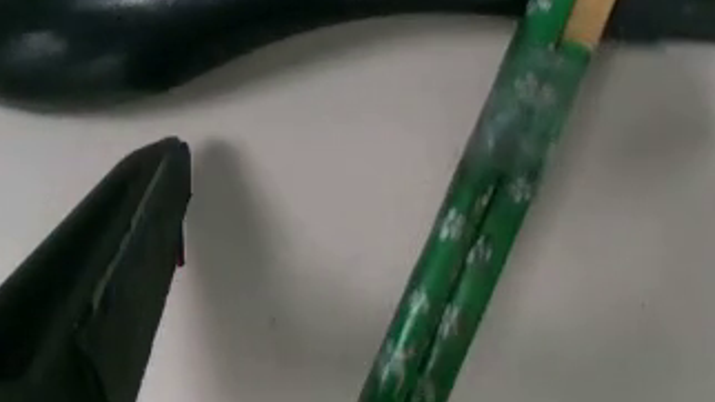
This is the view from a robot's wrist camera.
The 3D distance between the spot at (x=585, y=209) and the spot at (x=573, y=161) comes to 1.1 cm.
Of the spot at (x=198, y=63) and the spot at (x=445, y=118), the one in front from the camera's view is the spot at (x=198, y=63).
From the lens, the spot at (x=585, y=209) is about 15.8 cm away.
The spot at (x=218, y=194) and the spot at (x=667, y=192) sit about 9.8 cm from each other.
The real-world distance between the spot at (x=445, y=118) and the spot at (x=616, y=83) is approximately 3.9 cm.
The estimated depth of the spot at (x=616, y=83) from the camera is 15.5 cm.
